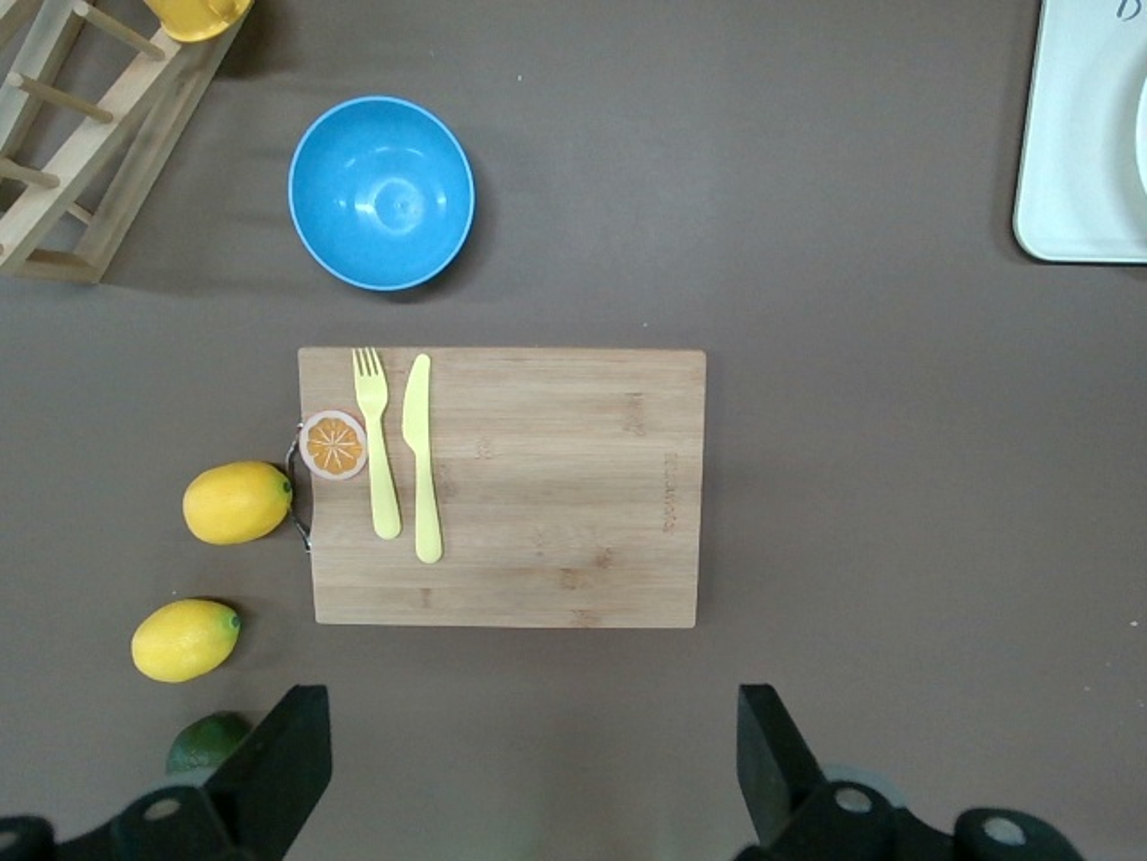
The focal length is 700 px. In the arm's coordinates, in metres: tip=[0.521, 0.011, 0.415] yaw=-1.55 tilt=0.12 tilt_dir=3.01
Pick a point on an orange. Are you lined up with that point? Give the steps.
Orange: at (332, 438)
Spot straight below the gripper: (575, 411)
Error right in the picture ≈ -0.198 m
Error up in the picture ≈ -0.017 m
Picture right, in the arm's axes = (cos(yaw), sin(yaw)) = (cos(-1.55), sin(-1.55)) = (0.021, -1.000)
Picture up, in the arm's axes = (-sin(yaw), cos(yaw)) = (1.000, 0.021)
Move = error right × picture right + error up × picture up = -0.198 × (0.021, -1.000) + (-0.017) × (1.000, 0.021) = (-0.021, 0.198) m
New position = tip + move = (0.521, 0.011) + (-0.021, 0.198) = (0.500, 0.209) m
Distance to move = √((-0.021)² + 0.198²) = 0.199 m
Lined up (within 0.02 m)? 0.199 ≥ 0.02, so no
